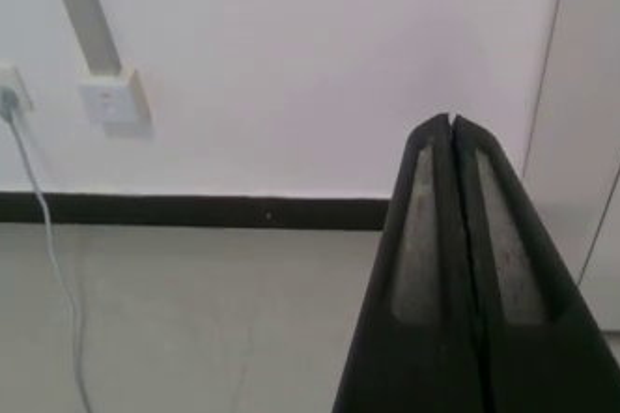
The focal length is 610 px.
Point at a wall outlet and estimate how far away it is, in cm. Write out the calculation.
Position in the image: (111, 92)
Edges: (86, 106), (143, 95)
Size in pixels = √((143 − 86)² + (106 − 95)²) = 58 px
True size ≈ 6.4 cm
Distance = focal length × true size ÷ size in pixels = 610 × 6.4 ÷ 58 = 67.3 cm
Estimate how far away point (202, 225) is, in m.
0.807
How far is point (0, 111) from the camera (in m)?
0.677
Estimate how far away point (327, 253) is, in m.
0.799
